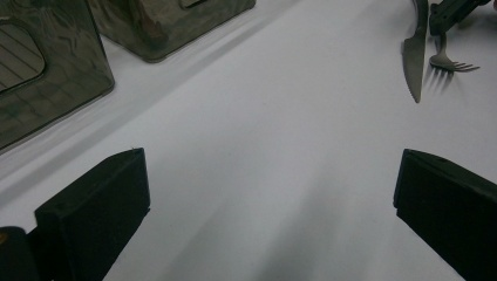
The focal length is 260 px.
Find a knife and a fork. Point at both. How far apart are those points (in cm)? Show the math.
Knife: pixel (413, 49), depth ≈ 26.1 cm
Fork: pixel (441, 61), depth ≈ 25.1 cm
Offset in the image plane ≈ 2.6 cm
Depth offset = 26.1 − 25.1 = 1.0 cm
Total distance = √(offset in the image plane² + depth offset²) = √(2.6² + 1.0²) = 2.8 cm
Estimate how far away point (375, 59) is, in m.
0.248
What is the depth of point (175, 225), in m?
0.130
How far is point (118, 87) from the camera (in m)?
0.185
